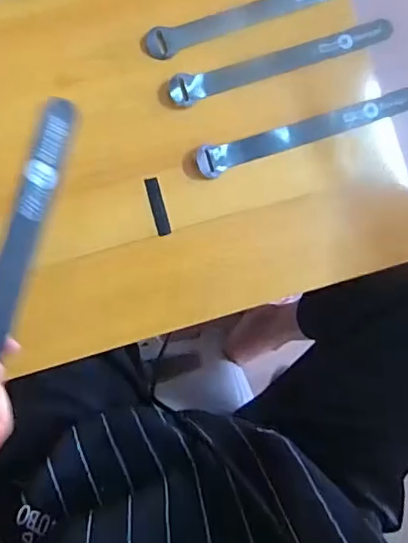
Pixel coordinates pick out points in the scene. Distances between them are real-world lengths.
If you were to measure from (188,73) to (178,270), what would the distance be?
0.160m

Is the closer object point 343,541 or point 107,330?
point 343,541

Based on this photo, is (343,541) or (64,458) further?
(64,458)

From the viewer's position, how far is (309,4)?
402 millimetres

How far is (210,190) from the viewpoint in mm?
391

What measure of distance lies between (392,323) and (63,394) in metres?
0.326

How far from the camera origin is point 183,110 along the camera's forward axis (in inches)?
15.23

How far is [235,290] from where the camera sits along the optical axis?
39.9 centimetres

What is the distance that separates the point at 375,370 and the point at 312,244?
0.210 m

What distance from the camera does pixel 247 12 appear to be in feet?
1.298

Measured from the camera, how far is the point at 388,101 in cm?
41.1

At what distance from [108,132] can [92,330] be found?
0.156 meters

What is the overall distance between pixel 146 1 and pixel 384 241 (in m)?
0.276

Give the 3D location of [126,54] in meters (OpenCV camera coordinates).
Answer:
(-0.064, -0.179, 0.377)

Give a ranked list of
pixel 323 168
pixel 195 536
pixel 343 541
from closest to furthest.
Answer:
pixel 343 541, pixel 195 536, pixel 323 168

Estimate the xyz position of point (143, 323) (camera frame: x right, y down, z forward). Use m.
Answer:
(-0.049, 0.036, 0.397)

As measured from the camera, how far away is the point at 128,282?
1.293ft

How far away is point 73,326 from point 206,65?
23.5cm

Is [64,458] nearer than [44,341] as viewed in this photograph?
No

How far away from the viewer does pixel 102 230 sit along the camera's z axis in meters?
0.387

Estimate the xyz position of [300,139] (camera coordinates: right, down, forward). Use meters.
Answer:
(0.079, -0.112, 0.405)

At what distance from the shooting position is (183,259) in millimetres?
398

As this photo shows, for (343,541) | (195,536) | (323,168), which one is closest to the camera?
(343,541)
